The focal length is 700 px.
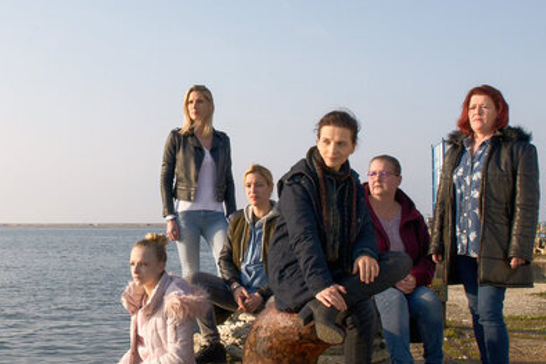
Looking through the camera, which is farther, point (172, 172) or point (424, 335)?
point (172, 172)

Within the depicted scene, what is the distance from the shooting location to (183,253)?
622 cm

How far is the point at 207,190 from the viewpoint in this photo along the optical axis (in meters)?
6.26

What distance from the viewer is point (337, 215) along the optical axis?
14.0 ft

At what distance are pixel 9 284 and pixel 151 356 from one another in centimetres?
3503

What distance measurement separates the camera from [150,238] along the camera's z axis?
4765 mm

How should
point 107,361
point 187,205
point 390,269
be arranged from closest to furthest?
point 390,269 < point 187,205 < point 107,361

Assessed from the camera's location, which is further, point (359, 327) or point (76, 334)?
point (76, 334)

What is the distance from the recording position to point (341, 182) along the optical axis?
14.3 ft

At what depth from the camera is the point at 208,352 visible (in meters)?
5.77

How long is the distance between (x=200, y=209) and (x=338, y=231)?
2.23 meters

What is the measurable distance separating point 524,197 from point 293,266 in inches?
72.7

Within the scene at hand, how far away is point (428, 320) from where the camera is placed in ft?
17.7

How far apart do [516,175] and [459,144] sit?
562 mm

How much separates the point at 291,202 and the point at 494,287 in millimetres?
1824

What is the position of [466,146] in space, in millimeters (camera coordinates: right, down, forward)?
(1461, -269, 5482)

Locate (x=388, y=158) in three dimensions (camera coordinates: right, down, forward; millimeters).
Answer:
(931, -187, 5791)

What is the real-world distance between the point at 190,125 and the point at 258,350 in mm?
2568

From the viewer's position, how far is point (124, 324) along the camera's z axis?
21.3 metres

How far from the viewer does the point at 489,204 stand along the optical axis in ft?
16.9

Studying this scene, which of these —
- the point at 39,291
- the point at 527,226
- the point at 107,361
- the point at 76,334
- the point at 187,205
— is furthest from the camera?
the point at 39,291

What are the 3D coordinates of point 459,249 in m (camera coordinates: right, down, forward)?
(1.40, 0.51, 5.39)

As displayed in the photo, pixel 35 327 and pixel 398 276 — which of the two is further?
pixel 35 327
